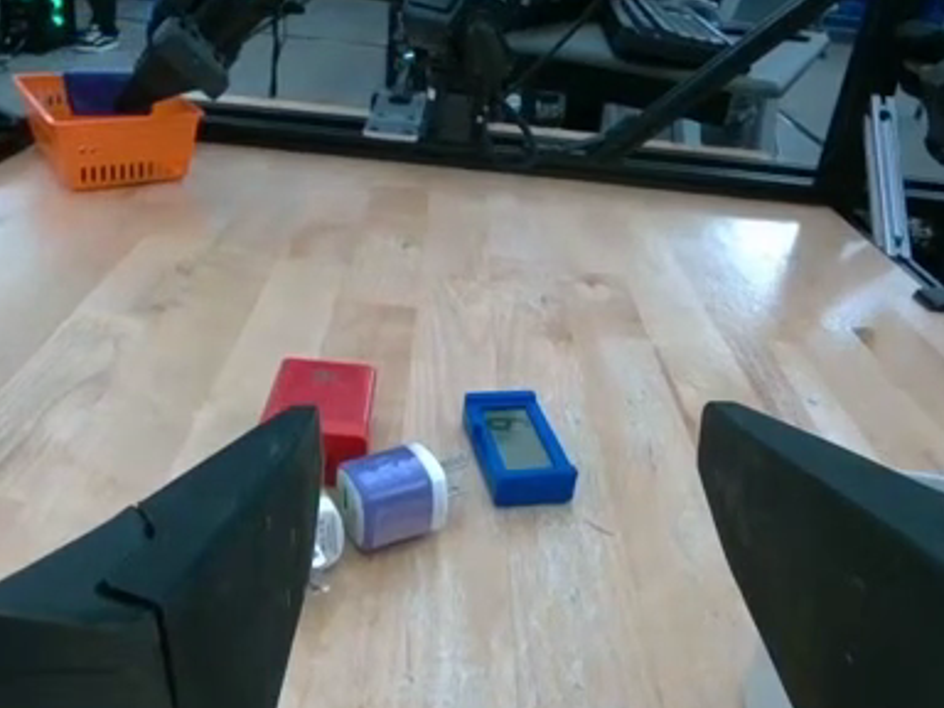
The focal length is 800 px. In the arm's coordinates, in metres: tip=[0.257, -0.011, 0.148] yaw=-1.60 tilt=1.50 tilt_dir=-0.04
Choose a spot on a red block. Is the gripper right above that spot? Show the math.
Red block: at (315, 382)
Spot straight below the gripper: below the picture
Gap right in the picture ≈ -0.051 m
Gap up in the picture ≈ 0.217 m
Picture right, in the arm's axes = (cos(yaw), sin(yaw)) = (cos(-1.60), sin(-1.60)) = (-0.029, -1.000)
Picture up, in the arm's axes = (-sin(yaw), cos(yaw)) = (1.000, -0.029)
Move = gap right * picture right + gap up * picture up = -0.051 * (-0.029, -1.000) + 0.217 * (1.000, -0.029) = (0.218, 0.045) m
New position = tip + move = (0.257, -0.011) + (0.218, 0.045) = (0.475, 0.034) m
Length of the move = sqrt(0.218^2 + 0.045^2) = 0.223 m
Lined up (within 0.02 m)? 0.223 >= 0.02, so no
